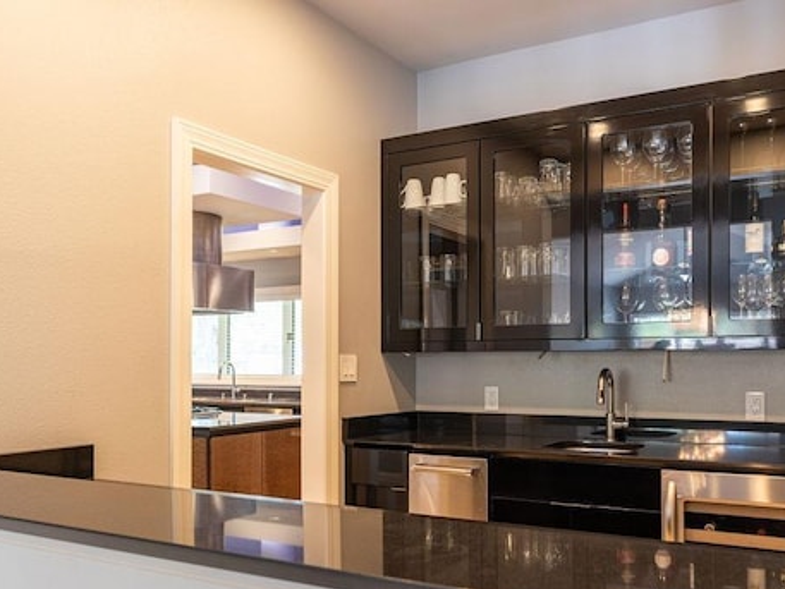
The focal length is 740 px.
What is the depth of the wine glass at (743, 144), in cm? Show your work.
Opposite edges: (742, 121), (743, 167)
Actual size: about 17.4 cm
Size in pixels = sqrt((743 - 742)^2 + (167 - 121)^2) = 46 px
Distance = focal length * actual size / size in pixels = 740 * 17.4 / 46 = 279.9 cm
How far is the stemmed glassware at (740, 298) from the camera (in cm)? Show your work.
Opposite edges: (740, 273), (740, 317)
Actual size: about 16.5 cm
Size in pixels = 317 - 273 = 44 px
Distance = focal length * actual size / size in pixels = 740 * 16.5 / 44 = 277.5 cm
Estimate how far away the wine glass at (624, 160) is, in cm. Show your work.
Opposite edges: (623, 132), (621, 188)
Actual size: about 22.7 cm
Size in pixels = sqrt((623 - 621)^2 + (188 - 132)^2) = 56 px
Distance = focal length * actual size / size in pixels = 740 * 22.7 / 56 = 300.0 cm
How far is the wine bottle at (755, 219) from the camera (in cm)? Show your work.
Opposite edges: (755, 189), (755, 254)
Actual size: about 24.3 cm
Size in pixels = 254 - 189 = 65 px
Distance = focal length * actual size / size in pixels = 740 * 24.3 / 65 = 276.6 cm
